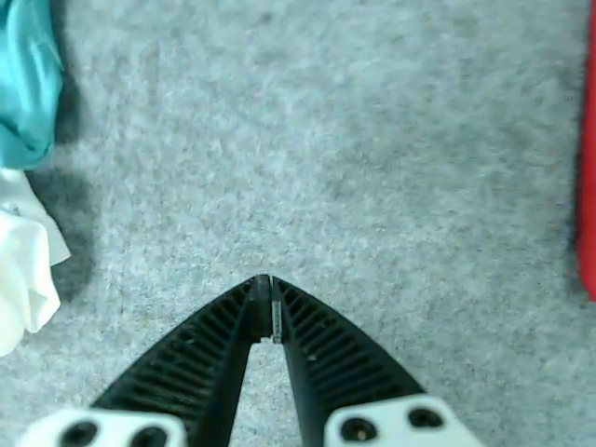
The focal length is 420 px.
1. How far would I have to move to get from the white shirt at (x=23, y=270) to the spot at (x=201, y=74) in a straight line in m? Leave out the unit.
0.099
2. From where this photo was taken, how far away is the white shirt at (x=23, y=270) in m? Leave out the unit.
0.159
3. Can you tell me whether the spot at (x=104, y=372) or the spot at (x=353, y=340) is closer to the camera?
spot at (x=353, y=340)
4. Q: distance between the spot at (x=203, y=33) and the spot at (x=353, y=340) in m? Leave out the unit.
0.122
5. Check which of the spot at (x=201, y=74) and the spot at (x=434, y=429) is farther from the camera.
spot at (x=201, y=74)
